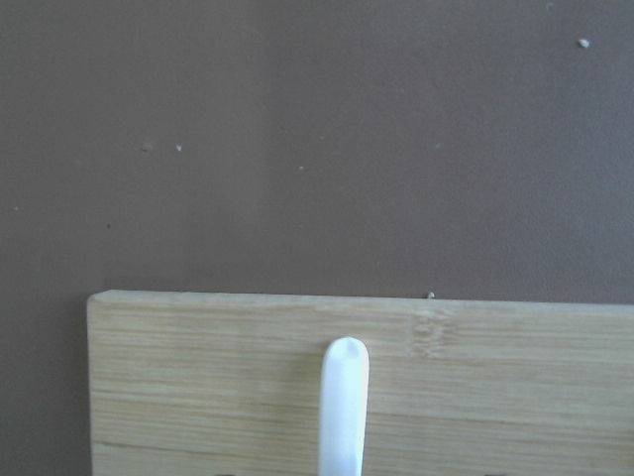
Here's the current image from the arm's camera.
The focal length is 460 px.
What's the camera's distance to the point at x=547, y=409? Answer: 16.6 centimetres
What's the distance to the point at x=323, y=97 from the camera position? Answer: 19.1 centimetres
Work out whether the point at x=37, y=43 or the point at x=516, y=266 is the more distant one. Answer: the point at x=37, y=43
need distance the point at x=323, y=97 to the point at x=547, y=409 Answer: 14.8 centimetres
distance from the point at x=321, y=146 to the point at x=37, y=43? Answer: 14.5 centimetres
